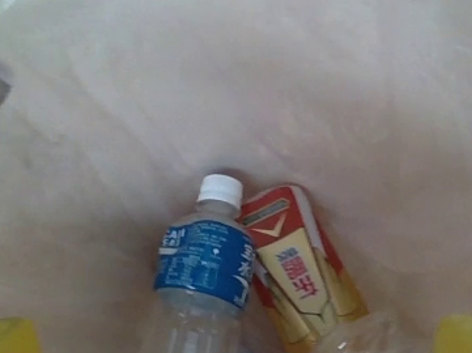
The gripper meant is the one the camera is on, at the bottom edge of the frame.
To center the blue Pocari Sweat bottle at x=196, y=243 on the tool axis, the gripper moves 2.1 cm to the left and 12.4 cm down.
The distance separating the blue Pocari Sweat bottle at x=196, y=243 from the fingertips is 23.8 cm.
